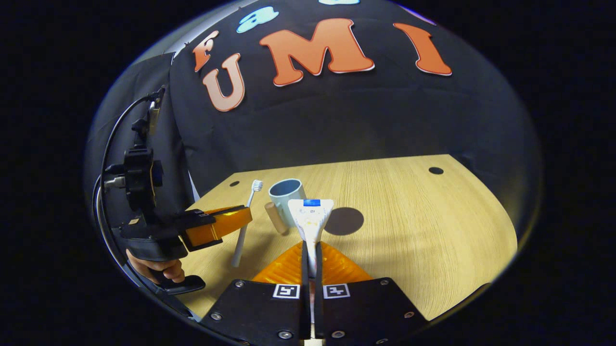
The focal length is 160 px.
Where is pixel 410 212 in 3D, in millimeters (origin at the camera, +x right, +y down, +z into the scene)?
(224, 88, 284)

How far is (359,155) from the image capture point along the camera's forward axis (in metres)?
0.574

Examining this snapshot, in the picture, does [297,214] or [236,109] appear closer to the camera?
[297,214]

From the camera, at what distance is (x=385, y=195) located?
36.0 centimetres

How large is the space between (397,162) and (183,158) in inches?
43.51

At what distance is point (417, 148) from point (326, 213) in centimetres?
52.8

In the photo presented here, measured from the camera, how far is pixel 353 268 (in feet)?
0.298

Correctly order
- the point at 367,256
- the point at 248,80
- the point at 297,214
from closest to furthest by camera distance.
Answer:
the point at 297,214
the point at 367,256
the point at 248,80

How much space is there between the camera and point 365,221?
0.304 metres

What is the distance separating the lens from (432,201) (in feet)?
0.933

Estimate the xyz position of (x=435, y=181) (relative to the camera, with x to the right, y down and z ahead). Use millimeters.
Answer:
(365, 14, 340)

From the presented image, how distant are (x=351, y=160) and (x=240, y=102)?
56.3 cm

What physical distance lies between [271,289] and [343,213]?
0.299m

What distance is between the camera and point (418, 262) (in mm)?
173

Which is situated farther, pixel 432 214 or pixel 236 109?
pixel 236 109

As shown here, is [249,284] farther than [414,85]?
No

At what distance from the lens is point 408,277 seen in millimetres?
157

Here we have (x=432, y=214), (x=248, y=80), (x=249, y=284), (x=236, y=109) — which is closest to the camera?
(x=249, y=284)

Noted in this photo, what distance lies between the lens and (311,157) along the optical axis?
2.110 feet

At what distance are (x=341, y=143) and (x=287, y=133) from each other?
0.224 m

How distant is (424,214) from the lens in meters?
0.261

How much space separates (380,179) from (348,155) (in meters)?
0.201

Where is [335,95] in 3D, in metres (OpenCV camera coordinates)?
(0.085, -0.310, 0.442)
